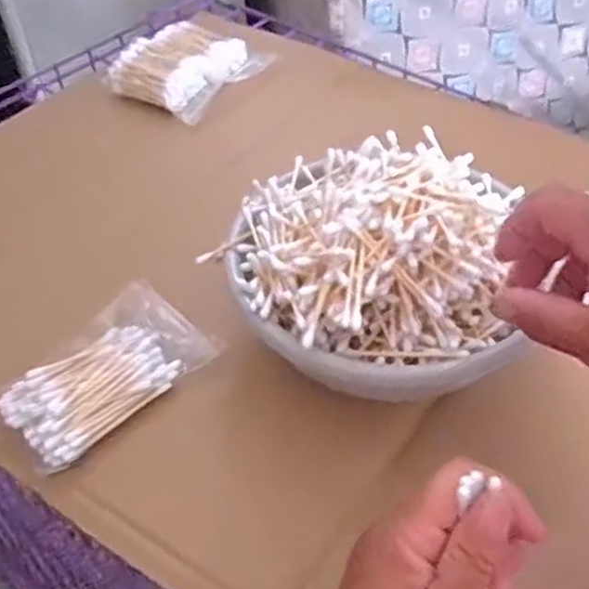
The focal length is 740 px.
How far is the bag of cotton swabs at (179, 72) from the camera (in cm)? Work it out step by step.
Edges: (106, 82), (272, 57)
Real size ≈ 15.0 cm
Size in the image = √((272 - 106)² + (82 - 57)²) = 168 px
Distance from the camera = focal length · real size / size in the image = 740 · 15.0 / 168 = 66.1 cm
